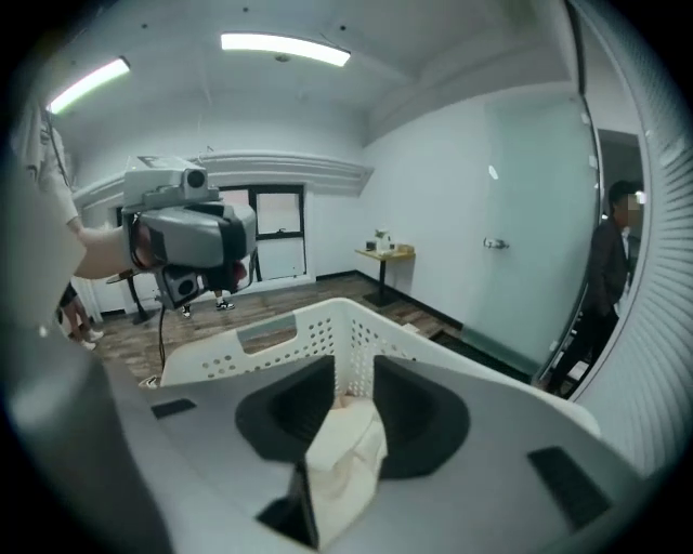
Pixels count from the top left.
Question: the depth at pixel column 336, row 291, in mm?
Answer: About 2725 mm.

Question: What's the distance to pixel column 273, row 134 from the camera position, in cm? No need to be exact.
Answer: About 193 cm.

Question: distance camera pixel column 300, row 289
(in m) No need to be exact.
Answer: About 2.83 m.

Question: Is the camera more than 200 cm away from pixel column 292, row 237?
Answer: Yes.

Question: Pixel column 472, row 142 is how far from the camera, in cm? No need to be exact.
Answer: About 108 cm.

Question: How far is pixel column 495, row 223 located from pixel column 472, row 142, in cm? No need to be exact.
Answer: About 83 cm.

